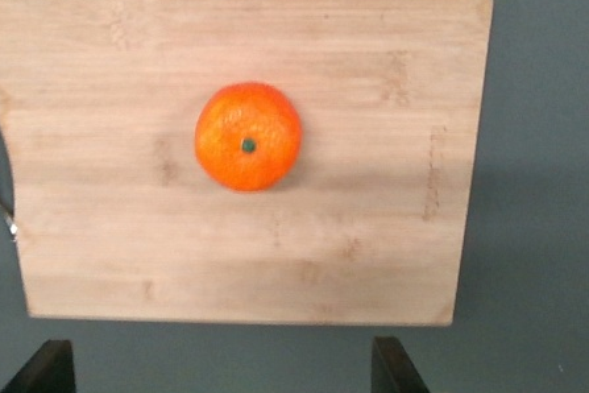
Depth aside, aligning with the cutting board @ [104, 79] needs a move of 92 millimetres left and 112 millimetres up.
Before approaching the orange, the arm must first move 5 millimetres right and 77 millimetres up.
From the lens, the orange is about 293 millimetres away.
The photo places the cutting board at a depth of 342 millimetres.
